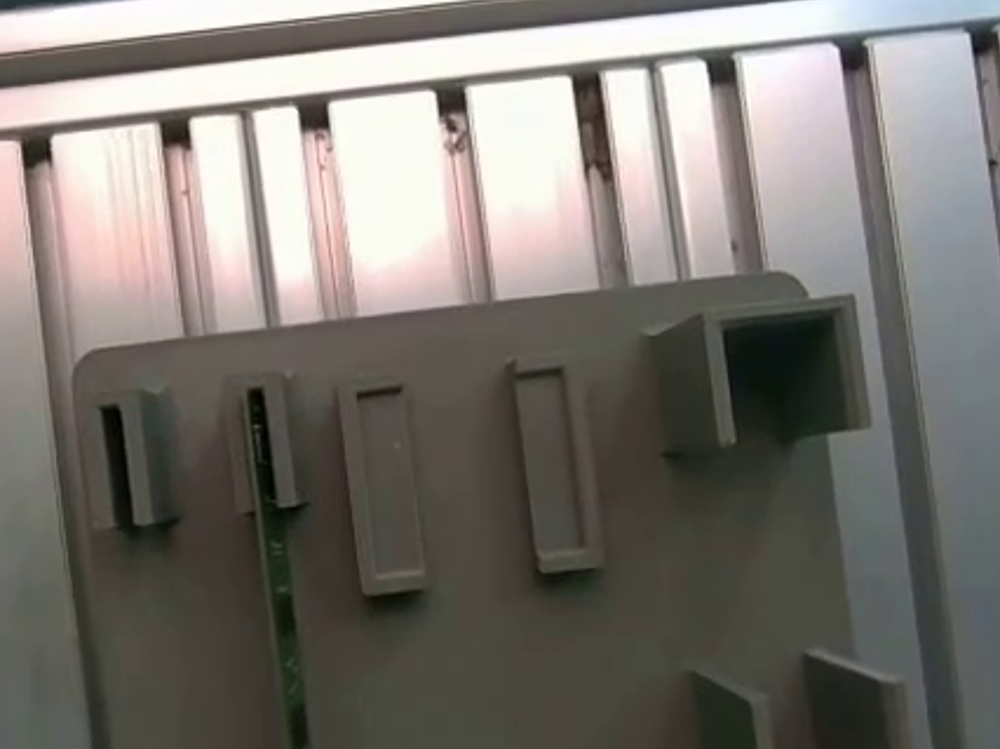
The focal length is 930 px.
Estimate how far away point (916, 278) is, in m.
0.269
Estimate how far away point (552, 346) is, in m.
0.257
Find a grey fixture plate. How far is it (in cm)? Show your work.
Location: (477, 677)
Opposite edges: (102, 703), (846, 617)
Size in the image = sqrt((846 - 102)^2 + (703 - 617)^2) = 749 px
Physical size: about 20.8 cm
Distance = focal length * physical size / size in the image = 930 * 20.8 / 749 = 25.8 cm
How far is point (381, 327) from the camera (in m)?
0.256
